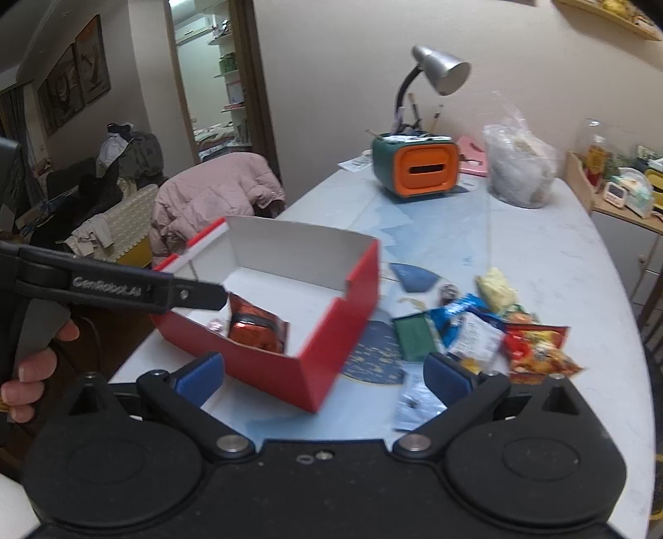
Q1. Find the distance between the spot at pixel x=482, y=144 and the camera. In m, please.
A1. 0.952 meters

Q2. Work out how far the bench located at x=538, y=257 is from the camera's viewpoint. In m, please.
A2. 0.497 meters

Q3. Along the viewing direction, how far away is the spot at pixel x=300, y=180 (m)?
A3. 1.424 meters

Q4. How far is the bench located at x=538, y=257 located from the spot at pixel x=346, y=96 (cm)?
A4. 96.0 centimeters

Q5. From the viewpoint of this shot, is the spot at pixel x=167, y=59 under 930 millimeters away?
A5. No

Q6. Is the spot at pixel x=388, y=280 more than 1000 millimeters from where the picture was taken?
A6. No

